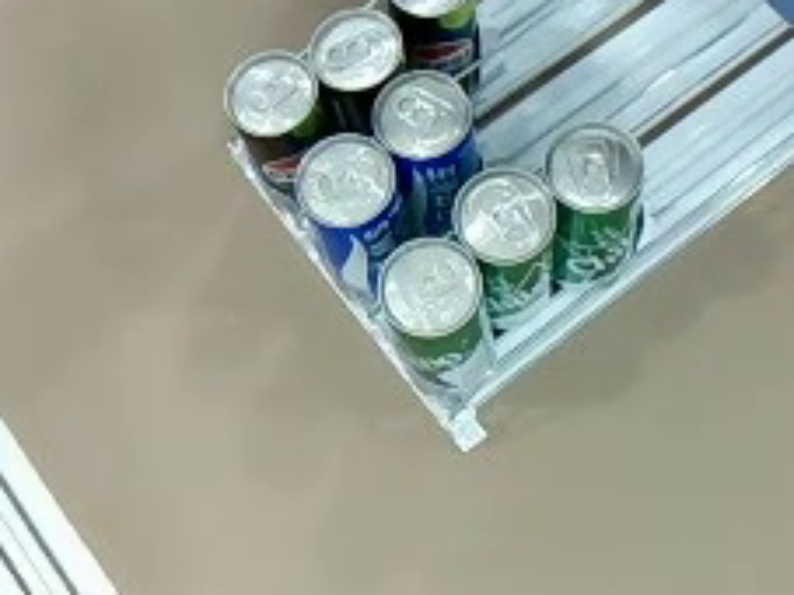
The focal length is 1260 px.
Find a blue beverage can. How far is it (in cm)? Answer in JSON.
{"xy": [344, 180], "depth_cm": 63.2}
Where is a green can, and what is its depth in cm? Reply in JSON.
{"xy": [431, 285], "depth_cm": 61.7}
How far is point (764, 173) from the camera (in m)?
0.782
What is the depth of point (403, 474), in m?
0.730
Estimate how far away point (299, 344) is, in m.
0.755
